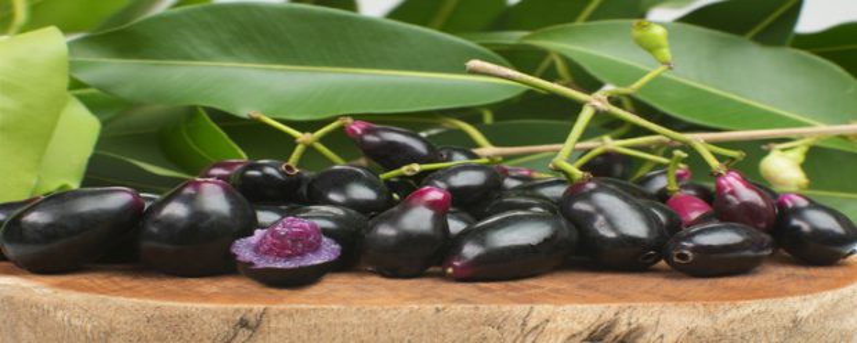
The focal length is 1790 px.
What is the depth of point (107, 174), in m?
0.508
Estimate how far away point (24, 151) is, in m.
0.437
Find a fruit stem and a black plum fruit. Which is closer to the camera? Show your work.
Fruit stem: pixel (595, 101), depth ~ 38.1 cm
Black plum fruit: pixel (510, 246), depth ~ 33.2 cm
Compare the depths: 33.2 < 38.1
Closer: black plum fruit
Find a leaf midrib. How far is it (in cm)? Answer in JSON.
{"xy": [299, 69], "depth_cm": 49.7}
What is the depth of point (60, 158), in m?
0.456
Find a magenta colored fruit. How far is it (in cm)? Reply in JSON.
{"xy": [286, 253], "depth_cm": 32.8}
